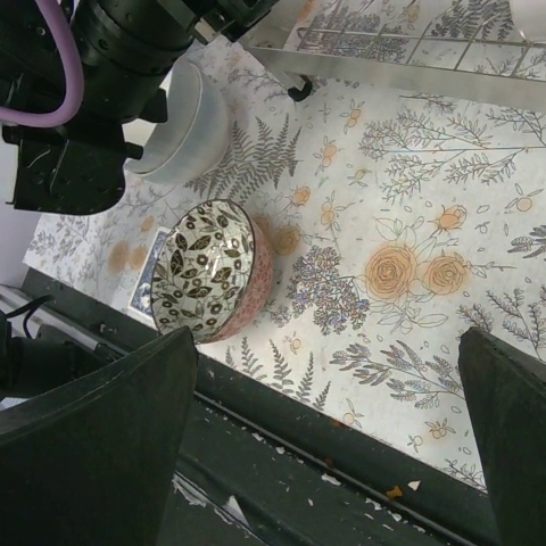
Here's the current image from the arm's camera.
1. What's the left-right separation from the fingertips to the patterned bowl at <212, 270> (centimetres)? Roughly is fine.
10 to the left
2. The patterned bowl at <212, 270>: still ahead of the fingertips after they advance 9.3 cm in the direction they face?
yes
